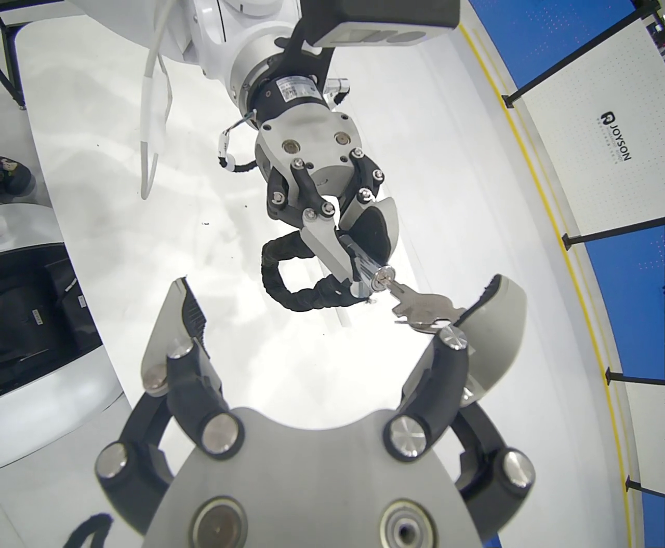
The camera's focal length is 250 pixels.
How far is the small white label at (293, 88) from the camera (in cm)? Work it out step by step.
True span ≈ 2.8 cm
Edges: (279, 90), (316, 87)
Span in pixels = √((316 − 279)² + (90 − 87)²) = 37 px
Distance from the camera = focal length × true span / span in pixels = 250 × 2.8 / 37 = 18.9 cm
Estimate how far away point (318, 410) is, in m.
0.49
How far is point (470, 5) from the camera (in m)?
2.08
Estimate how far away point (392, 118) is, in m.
1.51
